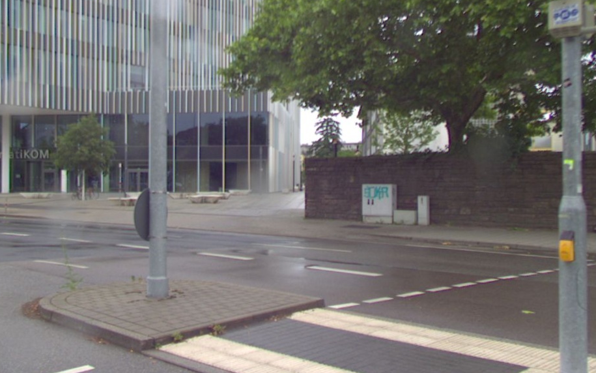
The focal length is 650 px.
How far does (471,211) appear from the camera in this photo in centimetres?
2178

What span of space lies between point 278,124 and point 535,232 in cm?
5451

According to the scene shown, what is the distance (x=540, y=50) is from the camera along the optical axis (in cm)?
1712

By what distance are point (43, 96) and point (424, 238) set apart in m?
49.0

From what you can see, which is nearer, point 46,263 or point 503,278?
point 503,278

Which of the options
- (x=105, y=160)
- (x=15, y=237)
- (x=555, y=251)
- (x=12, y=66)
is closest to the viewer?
(x=555, y=251)

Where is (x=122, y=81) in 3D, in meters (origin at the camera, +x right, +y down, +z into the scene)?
(-18.19, -10.52, 65.73)

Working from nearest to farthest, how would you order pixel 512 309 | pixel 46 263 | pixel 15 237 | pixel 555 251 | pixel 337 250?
pixel 46 263 < pixel 337 250 < pixel 555 251 < pixel 15 237 < pixel 512 309

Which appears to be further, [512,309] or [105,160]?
[105,160]

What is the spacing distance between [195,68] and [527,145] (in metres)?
57.3

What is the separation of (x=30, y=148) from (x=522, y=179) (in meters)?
55.2

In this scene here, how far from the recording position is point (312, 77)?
60.0ft

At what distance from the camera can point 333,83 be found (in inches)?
716

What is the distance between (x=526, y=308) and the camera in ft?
67.9

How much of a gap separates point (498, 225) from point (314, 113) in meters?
11.9

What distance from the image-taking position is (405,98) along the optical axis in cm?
2532

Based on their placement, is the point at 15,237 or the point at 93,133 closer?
the point at 15,237

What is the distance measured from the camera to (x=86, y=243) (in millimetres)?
15921

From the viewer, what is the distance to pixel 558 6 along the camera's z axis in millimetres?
4299

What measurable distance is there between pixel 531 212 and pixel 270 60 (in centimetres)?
920

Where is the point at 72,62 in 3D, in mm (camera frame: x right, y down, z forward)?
(-21854, -11714, 60925)

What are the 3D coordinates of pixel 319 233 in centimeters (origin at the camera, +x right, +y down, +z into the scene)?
(63, 144, 2092)

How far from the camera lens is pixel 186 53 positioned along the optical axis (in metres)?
72.8
